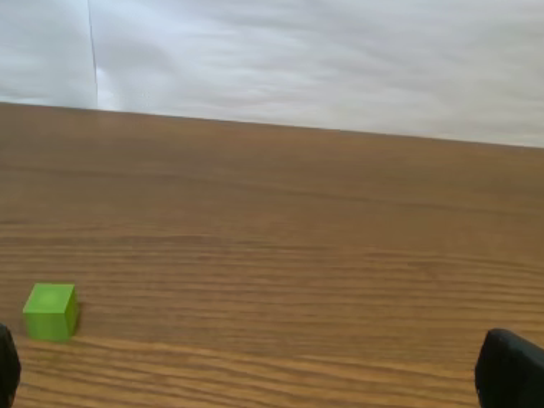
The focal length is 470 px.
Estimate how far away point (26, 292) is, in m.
0.347
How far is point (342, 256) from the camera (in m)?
0.406
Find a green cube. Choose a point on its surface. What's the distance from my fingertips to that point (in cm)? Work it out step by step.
Where the fingertips would meet: pixel (246, 353), depth ≈ 9.9 cm
Green cube: pixel (50, 309), depth ≈ 30.1 cm
Forward = object depth - fingertip depth = 30.1 - 9.9 = 20.2 cm
Right of the fingertips ≈ -12.5 cm
Down from the fingertips ≈ 3.4 cm
Total distance = sqrt(forward^2 + right^2 + down^2) = sqrt(20.2^2 + (-12.5)^2 + 3.4^2) = 24.0 cm
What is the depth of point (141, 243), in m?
0.404
